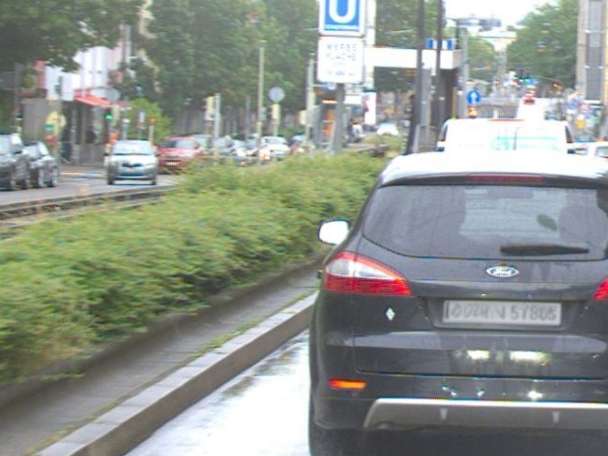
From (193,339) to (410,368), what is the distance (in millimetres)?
6364

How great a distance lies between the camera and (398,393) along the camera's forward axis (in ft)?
45.3

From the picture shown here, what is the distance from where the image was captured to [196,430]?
52.2 feet

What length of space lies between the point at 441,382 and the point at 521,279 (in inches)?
21.8

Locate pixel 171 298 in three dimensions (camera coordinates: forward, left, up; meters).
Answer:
(20.55, 0.84, -0.44)

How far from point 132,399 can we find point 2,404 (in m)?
1.80

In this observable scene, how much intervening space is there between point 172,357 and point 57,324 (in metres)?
2.37

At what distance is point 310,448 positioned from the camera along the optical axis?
46.3 feet

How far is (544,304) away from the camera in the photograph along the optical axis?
13819mm

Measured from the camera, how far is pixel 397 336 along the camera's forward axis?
45.7 ft

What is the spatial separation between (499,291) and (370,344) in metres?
0.61

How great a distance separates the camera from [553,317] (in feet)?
45.1

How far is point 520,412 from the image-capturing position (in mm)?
13869

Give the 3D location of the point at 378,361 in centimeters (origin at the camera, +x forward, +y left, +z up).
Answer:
(1392, -32, -57)

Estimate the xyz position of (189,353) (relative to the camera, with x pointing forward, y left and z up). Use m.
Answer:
(19.14, 0.68, -0.74)

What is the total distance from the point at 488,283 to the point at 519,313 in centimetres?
19

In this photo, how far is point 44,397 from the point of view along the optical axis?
15078 millimetres

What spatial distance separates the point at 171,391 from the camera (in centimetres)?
1642
